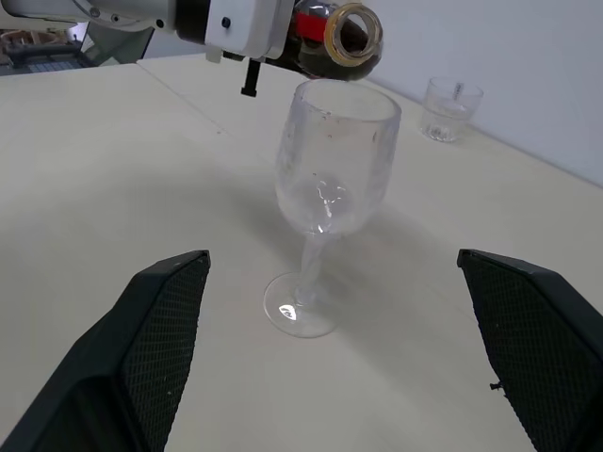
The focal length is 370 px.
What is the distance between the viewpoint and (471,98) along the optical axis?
561mm

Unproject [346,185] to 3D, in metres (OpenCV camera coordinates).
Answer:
(0.027, -0.023, 0.204)

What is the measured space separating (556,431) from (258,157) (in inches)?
17.85

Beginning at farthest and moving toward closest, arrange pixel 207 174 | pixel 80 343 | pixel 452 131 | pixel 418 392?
pixel 452 131 > pixel 207 174 > pixel 418 392 > pixel 80 343

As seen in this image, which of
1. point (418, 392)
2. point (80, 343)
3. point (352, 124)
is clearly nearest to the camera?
point (80, 343)

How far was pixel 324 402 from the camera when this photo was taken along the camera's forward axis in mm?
255

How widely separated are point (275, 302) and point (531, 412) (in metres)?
0.251

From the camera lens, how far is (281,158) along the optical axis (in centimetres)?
21.4

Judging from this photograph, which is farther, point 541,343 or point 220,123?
point 220,123

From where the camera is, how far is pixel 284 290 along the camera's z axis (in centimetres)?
32.5

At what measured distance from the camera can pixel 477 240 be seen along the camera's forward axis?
418 mm

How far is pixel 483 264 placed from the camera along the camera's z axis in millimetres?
91

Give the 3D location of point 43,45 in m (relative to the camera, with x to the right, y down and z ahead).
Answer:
(-0.671, -0.484, 0.977)

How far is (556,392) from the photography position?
66mm

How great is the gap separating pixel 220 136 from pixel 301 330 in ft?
1.071

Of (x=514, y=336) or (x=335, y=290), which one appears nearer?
(x=514, y=336)

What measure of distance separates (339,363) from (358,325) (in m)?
0.041

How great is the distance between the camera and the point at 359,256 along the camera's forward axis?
37.1 cm

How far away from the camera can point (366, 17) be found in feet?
0.673

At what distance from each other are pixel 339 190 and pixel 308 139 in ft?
0.111

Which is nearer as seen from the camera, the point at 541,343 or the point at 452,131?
the point at 541,343

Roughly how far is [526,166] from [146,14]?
57.4 centimetres

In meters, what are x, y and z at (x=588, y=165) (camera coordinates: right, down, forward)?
(0.435, -0.093, 0.546)
